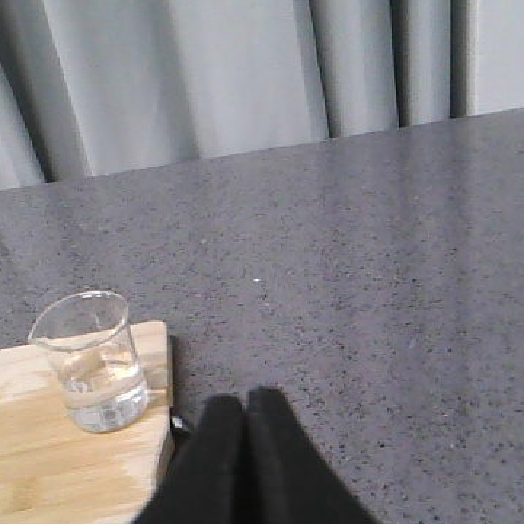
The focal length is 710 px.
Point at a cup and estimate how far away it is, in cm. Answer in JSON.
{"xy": [82, 334], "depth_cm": 37.4}
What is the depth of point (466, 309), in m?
0.453
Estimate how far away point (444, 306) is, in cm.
46.0
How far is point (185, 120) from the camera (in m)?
0.730
